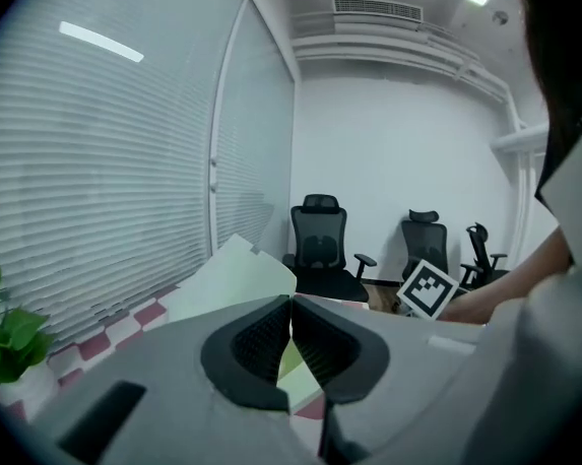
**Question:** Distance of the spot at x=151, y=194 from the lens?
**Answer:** 0.35m.

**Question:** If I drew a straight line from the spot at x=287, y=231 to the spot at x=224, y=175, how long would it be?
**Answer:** 1.10m.

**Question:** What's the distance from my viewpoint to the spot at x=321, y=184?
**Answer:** 1.60m.

